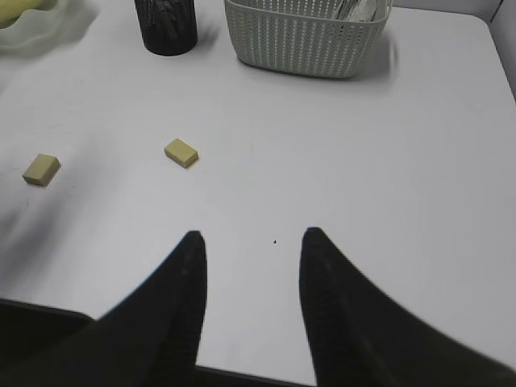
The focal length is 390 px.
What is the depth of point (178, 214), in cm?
38.1
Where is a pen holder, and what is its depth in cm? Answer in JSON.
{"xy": [167, 24], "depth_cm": 50.7}
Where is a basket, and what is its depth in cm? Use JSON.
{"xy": [306, 36], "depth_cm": 45.4}
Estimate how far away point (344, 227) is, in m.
0.375
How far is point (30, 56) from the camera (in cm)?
52.4
